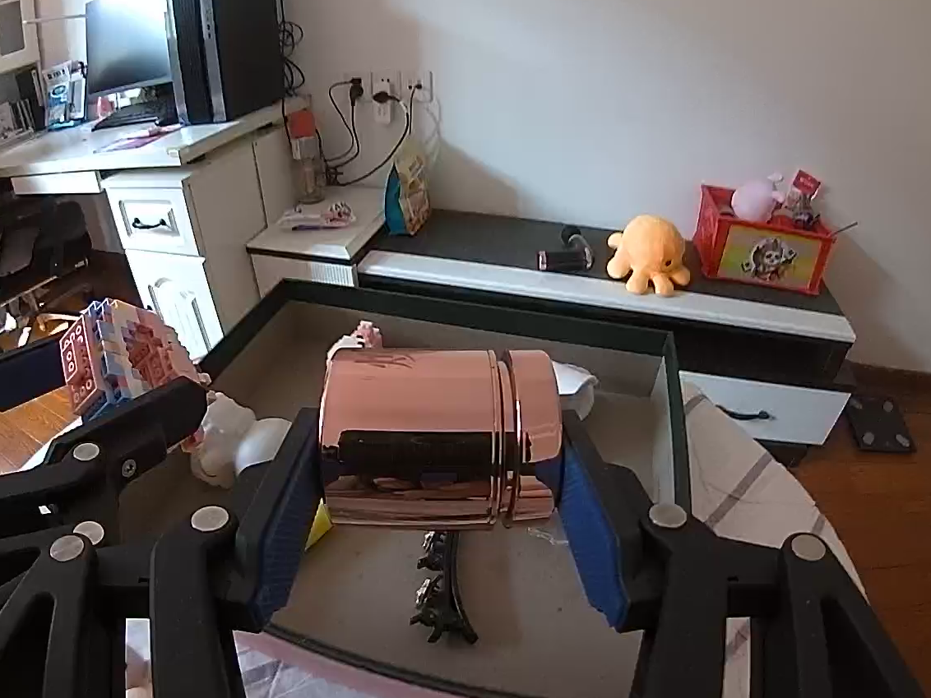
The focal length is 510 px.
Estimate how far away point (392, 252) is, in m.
1.22
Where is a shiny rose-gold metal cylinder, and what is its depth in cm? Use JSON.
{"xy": [427, 437], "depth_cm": 9.9}
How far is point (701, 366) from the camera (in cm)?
98.8
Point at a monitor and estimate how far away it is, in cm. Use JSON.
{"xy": [125, 30], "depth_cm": 124.3}
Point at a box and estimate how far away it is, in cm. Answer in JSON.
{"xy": [774, 256], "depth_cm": 99.9}
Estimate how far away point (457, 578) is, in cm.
22.2
